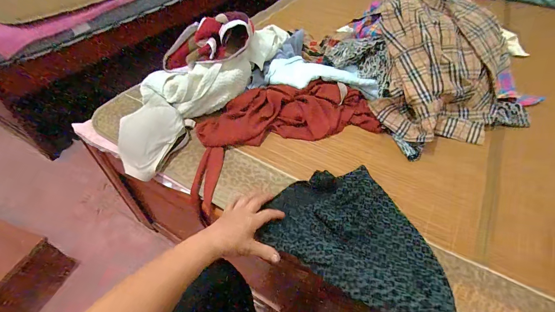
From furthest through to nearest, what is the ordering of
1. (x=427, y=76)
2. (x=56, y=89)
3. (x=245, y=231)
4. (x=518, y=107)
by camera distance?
(x=56, y=89)
(x=518, y=107)
(x=427, y=76)
(x=245, y=231)

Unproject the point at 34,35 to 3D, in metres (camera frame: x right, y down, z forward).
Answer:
(-0.986, -0.490, 1.122)

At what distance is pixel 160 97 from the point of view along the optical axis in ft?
2.127

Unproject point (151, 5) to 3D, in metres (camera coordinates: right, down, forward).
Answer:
(-0.614, -0.735, 1.350)

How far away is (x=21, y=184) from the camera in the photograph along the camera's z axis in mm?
1014

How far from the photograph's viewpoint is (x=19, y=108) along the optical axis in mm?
1122

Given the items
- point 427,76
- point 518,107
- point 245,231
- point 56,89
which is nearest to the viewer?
point 245,231

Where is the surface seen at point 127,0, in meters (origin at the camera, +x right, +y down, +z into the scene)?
(-0.693, -0.718, 1.273)

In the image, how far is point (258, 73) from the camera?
742mm

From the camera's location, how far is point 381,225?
494 mm

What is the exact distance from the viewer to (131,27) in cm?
132.7

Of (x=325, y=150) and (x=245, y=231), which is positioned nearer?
(x=245, y=231)

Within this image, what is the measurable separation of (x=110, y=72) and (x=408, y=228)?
1456mm

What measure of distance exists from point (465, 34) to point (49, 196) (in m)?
1.478

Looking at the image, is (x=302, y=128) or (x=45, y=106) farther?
(x=45, y=106)

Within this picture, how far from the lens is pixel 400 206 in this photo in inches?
21.21

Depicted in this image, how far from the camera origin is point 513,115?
2.251 feet

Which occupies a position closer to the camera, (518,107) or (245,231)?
(245,231)

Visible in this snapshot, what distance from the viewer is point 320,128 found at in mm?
658

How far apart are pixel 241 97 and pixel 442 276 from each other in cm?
53.8

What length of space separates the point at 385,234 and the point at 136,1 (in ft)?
4.804

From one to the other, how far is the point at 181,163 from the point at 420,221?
493 millimetres

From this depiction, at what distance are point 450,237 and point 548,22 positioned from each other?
1642 millimetres
